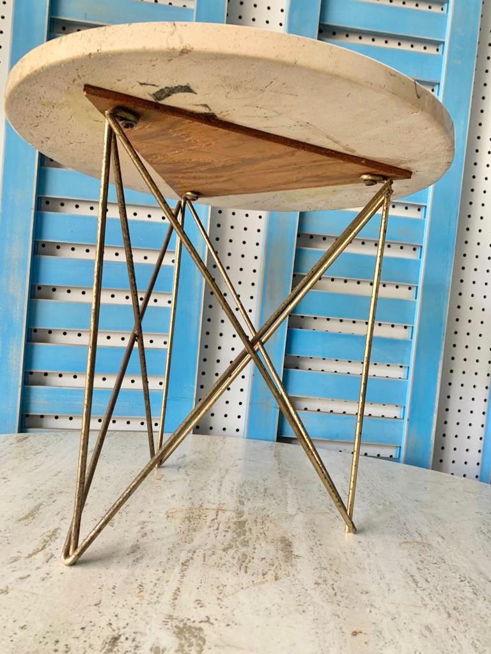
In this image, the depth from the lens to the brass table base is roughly 77.0cm.
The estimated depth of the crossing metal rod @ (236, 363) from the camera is 76.8cm.
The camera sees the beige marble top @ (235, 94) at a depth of 57.9cm.
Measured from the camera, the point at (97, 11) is 113.5cm away.
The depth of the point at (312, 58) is 53.9cm.
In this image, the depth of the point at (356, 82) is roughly 55.4cm.
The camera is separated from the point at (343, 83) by 55.6cm.
